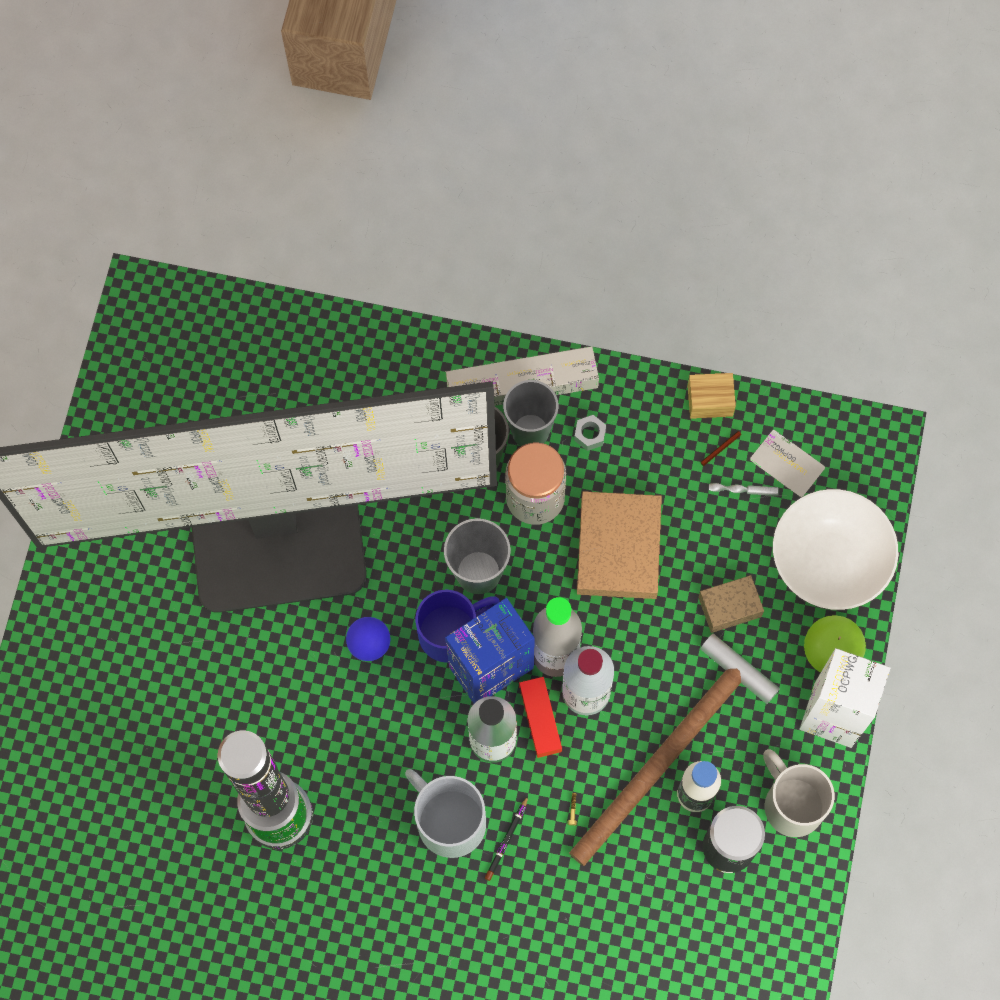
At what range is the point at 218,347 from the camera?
2967mm

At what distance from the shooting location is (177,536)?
9.477 ft

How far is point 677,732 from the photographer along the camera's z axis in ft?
9.127

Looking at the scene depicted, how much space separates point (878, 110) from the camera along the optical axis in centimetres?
399.5

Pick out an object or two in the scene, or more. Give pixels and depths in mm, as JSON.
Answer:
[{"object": "box", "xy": [845, 698], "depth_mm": 2619}]

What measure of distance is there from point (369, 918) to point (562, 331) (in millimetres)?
1424

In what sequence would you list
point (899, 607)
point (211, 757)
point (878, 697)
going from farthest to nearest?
point (899, 607)
point (211, 757)
point (878, 697)

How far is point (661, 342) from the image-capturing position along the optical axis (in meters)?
3.865

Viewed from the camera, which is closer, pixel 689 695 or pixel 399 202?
pixel 689 695

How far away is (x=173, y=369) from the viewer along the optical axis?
295.8 centimetres

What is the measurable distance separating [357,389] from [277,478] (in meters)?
0.355

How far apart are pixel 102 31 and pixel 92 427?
4.504ft

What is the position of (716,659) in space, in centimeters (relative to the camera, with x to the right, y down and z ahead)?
(27.7, 20.4, 281.3)

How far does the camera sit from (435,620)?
9.343 ft

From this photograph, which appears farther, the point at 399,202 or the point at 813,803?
the point at 399,202

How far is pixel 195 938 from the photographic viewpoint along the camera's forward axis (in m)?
2.734

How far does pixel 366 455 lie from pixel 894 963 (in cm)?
147.8

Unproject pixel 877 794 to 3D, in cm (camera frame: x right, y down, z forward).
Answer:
(62.3, 48.6, 362.5)
